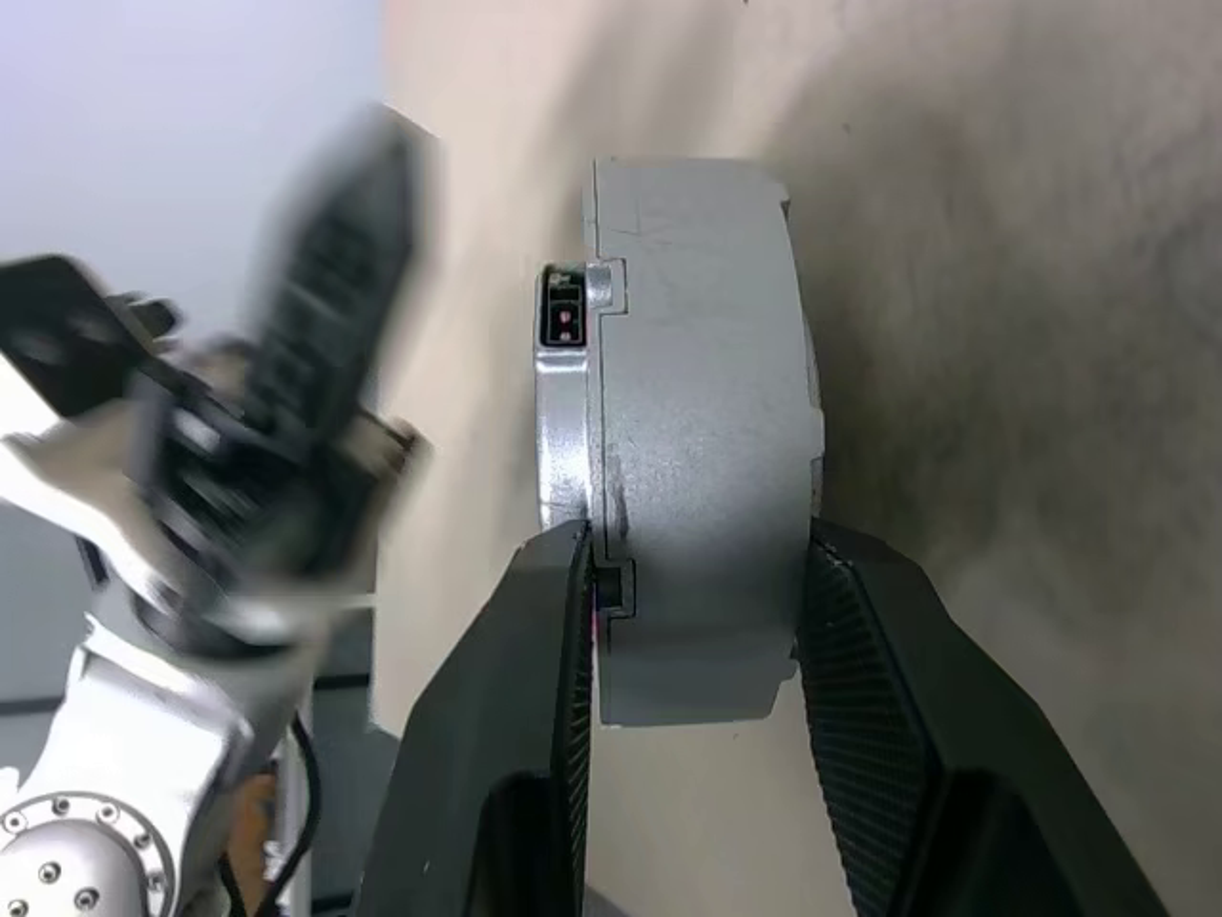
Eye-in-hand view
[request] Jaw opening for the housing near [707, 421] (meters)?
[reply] Approx. 0.036 meters
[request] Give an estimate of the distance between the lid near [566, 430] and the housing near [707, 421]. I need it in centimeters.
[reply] Approx. 1.9 centimeters
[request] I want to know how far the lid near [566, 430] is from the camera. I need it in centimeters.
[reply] Approx. 9.7 centimeters
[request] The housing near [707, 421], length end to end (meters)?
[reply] Approx. 0.081 meters
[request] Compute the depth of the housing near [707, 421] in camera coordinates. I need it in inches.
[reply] Approx. 3.5 inches
